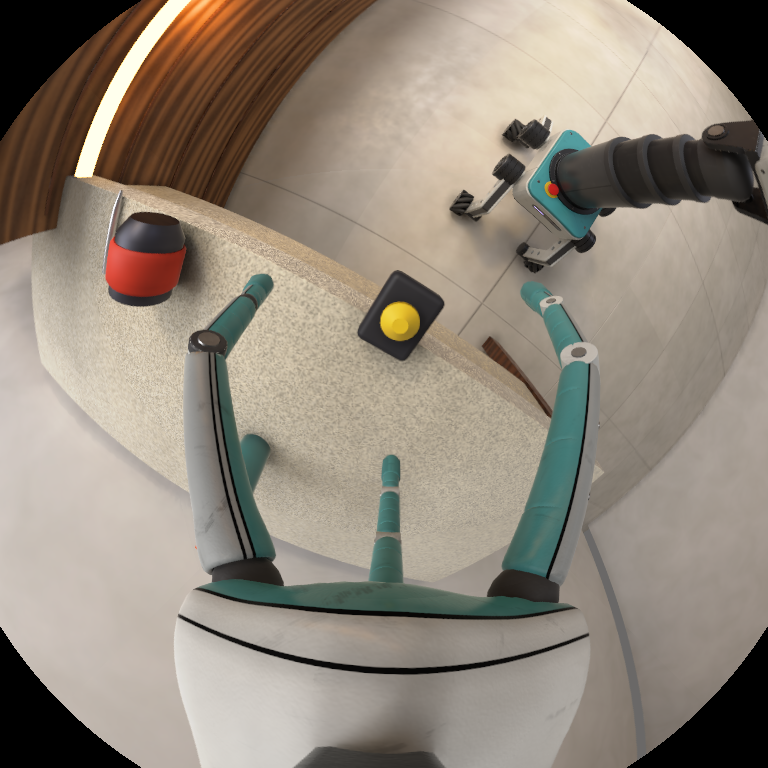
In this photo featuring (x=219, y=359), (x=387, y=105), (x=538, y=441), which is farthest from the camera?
(x=387, y=105)

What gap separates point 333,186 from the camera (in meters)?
0.846

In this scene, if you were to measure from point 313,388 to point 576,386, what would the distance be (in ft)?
1.146

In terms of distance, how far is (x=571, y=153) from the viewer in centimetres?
40.2

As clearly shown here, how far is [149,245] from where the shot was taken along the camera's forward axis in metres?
0.194

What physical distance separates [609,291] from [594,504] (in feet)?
6.348

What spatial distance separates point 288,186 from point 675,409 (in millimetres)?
2869

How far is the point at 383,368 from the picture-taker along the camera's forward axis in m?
0.358

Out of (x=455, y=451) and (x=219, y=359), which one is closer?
(x=219, y=359)

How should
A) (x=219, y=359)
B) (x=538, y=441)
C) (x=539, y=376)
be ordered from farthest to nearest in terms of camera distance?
(x=539, y=376) → (x=538, y=441) → (x=219, y=359)

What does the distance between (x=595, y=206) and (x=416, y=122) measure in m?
0.729

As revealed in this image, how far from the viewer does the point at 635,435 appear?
1386 mm

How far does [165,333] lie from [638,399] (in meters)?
2.213

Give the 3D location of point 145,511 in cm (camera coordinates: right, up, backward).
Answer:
(-64.3, -34.4, -48.1)

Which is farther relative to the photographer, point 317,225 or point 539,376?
point 539,376

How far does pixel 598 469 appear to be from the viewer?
0.451 m

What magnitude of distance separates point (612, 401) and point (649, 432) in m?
0.712

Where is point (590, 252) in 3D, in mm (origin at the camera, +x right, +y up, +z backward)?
(924, 589, -880)

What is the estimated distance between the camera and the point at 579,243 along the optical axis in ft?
1.997

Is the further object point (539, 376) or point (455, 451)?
point (539, 376)

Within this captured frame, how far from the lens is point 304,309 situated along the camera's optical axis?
32.1 centimetres

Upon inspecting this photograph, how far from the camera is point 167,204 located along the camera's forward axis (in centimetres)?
27.8

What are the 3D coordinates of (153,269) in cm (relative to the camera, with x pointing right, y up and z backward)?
(-26.2, 13.0, -21.3)
